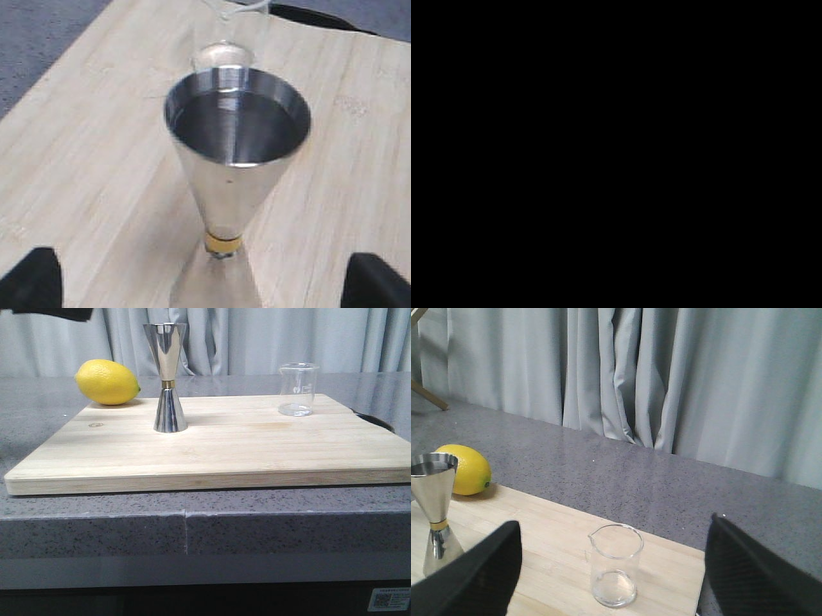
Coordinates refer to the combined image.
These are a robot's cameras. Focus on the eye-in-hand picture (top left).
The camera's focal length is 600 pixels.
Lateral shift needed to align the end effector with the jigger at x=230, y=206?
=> Right: 0.9 centimeters.
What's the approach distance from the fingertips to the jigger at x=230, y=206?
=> 7.3 centimeters.
